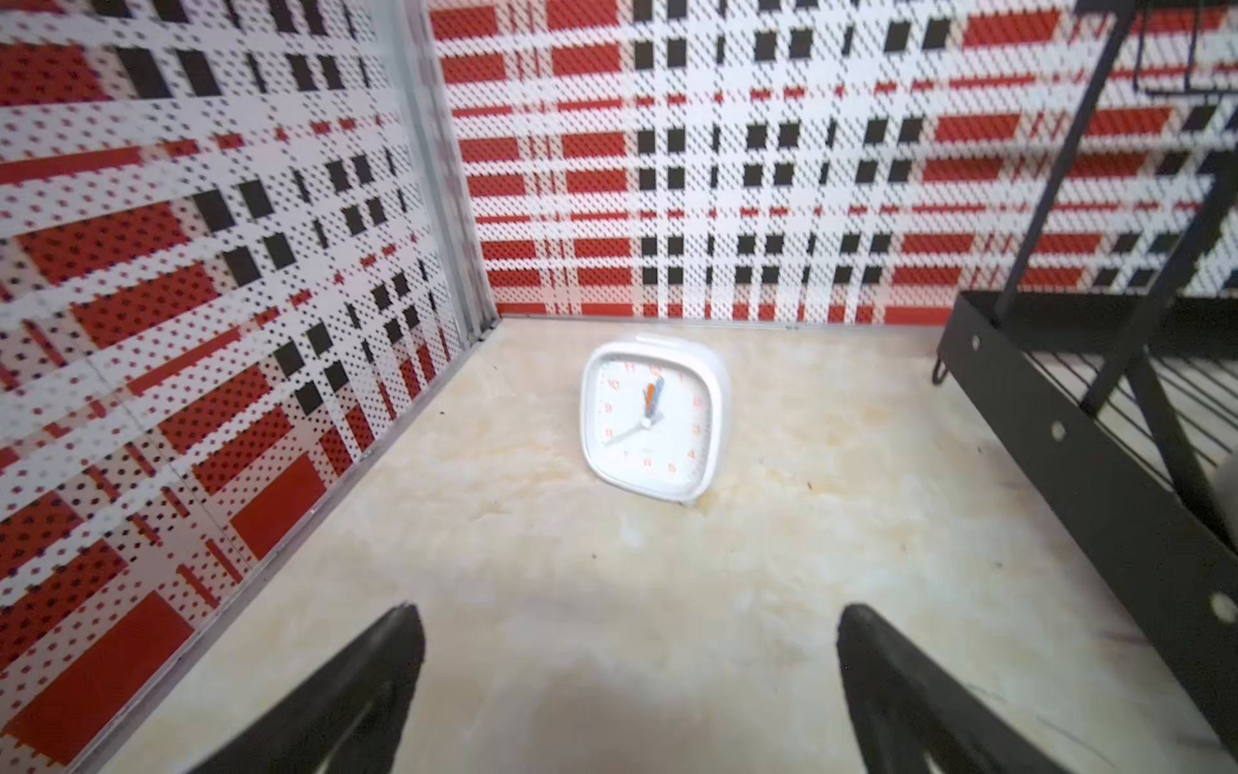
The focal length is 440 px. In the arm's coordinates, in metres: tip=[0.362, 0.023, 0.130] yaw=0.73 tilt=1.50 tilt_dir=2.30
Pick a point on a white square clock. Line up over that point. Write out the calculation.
White square clock: pixel (653, 423)
Where the gripper would land: below the picture
Error right in the picture ≈ 0.016 m
Error up in the picture ≈ 0.163 m
Picture right, in the arm's axes = (cos(yaw), sin(yaw)) = (cos(0.73), sin(0.73)) = (0.745, 0.667)
Picture up, in the arm's axes = (-sin(yaw), cos(yaw)) = (-0.667, 0.745)
Move = error right × picture right + error up × picture up = 0.016 × (0.745, 0.667) + 0.163 × (-0.667, 0.745) = (-0.097, 0.132) m
New position = tip + move = (0.362, 0.023) + (-0.097, 0.132) = (0.265, 0.155) m
Length of the move = √((-0.097)² + 0.132²) = 0.164 m
Already lined up (within 0.02 m)? 0.164 ≥ 0.02, so no
